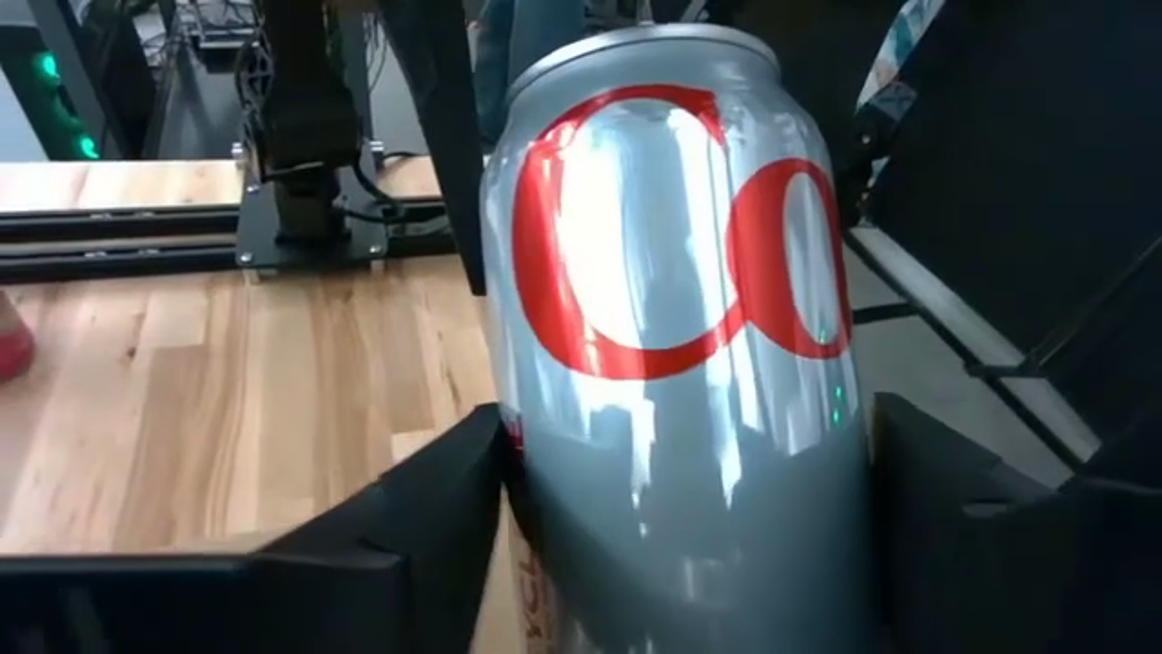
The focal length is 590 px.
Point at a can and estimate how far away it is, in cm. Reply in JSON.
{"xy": [672, 311], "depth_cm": 8.0}
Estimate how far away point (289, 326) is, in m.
0.474
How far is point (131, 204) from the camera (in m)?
0.522
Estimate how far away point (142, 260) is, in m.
0.479
